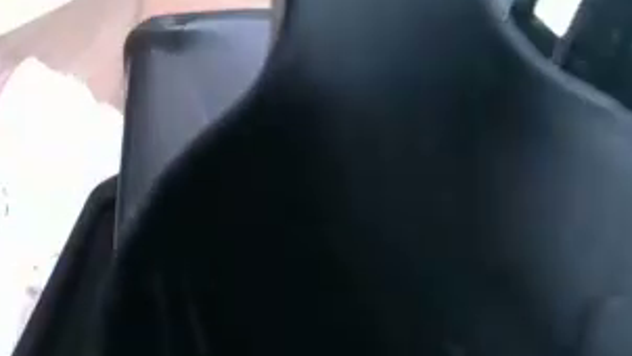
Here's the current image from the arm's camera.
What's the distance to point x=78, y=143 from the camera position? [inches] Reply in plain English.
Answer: Measured from the camera, point x=78, y=143 is 17.8 in away.
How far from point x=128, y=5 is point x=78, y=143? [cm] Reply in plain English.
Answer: Measured in 3D, the distance from point x=78, y=143 to point x=128, y=5 is 40.4 cm.
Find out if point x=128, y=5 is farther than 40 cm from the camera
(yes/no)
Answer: Yes
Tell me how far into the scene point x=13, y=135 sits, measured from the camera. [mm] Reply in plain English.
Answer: The range from the camera to point x=13, y=135 is 435 mm.
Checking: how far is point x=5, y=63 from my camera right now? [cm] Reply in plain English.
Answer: Seen from the camera, point x=5, y=63 lies at a depth of 46.4 cm.
